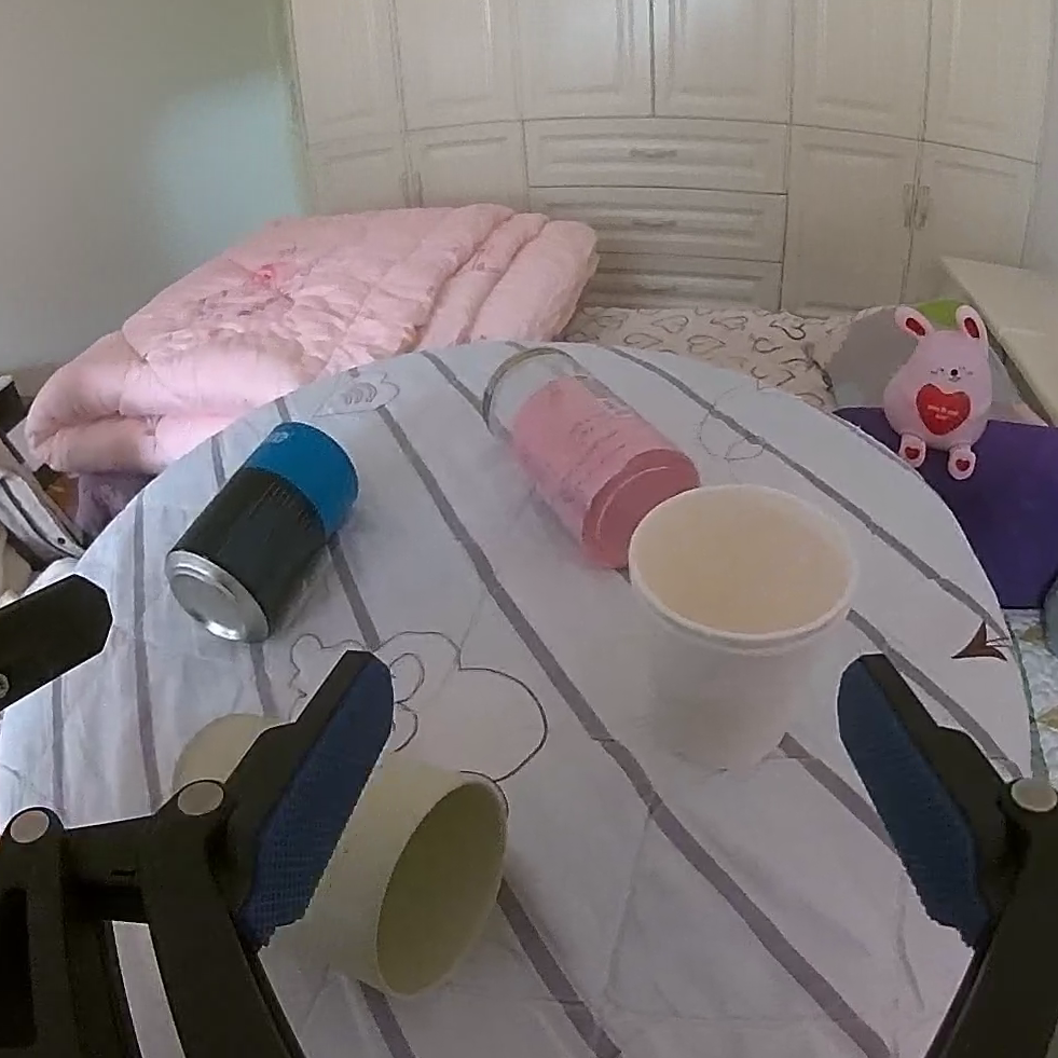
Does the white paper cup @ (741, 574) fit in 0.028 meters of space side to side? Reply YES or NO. NO.
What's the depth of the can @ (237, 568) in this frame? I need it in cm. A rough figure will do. Approx. 27 centimeters.
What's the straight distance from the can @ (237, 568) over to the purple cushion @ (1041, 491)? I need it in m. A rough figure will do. Approx. 0.71 meters.
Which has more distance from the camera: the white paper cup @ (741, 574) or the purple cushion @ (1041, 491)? The purple cushion.
